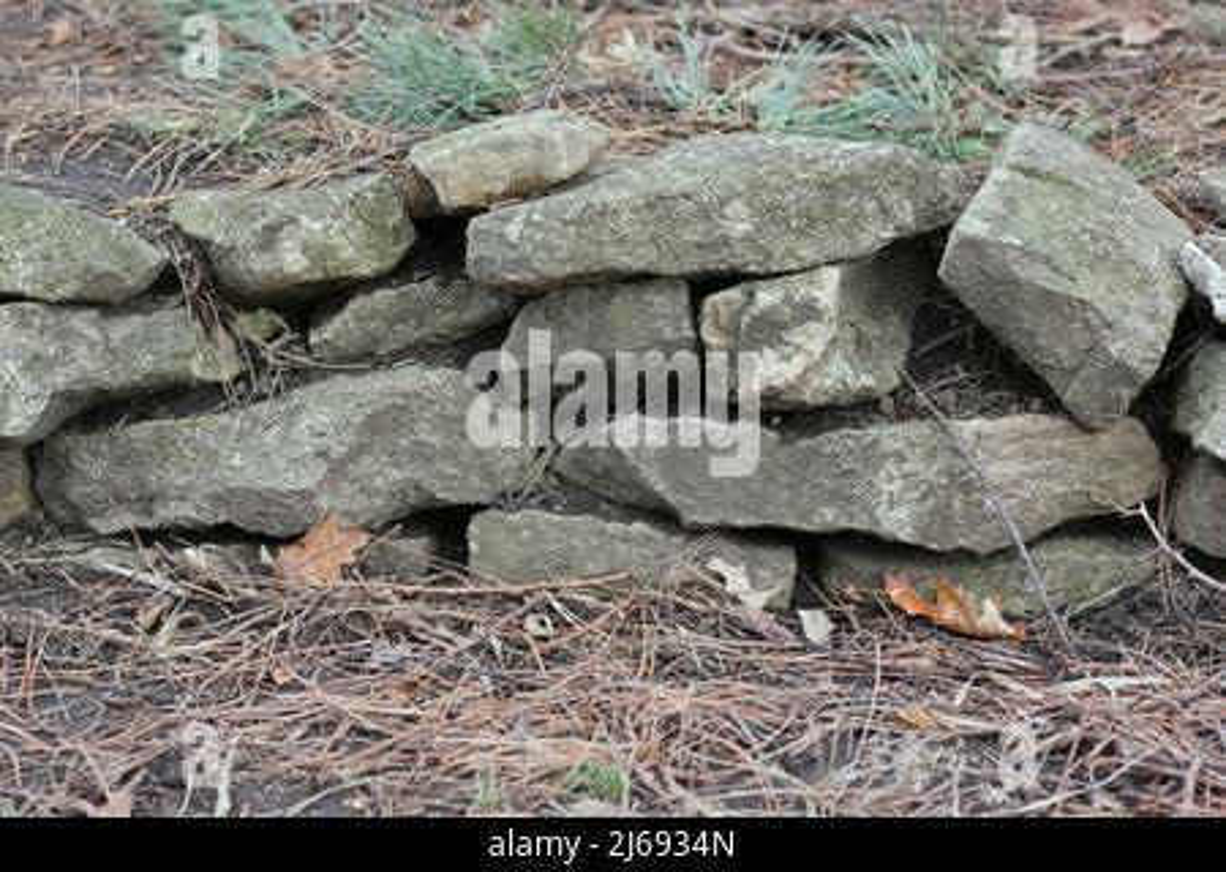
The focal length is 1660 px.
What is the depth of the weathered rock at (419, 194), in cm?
297.5
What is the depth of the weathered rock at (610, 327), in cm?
290.6
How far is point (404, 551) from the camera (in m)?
3.010
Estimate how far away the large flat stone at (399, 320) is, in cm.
301.2
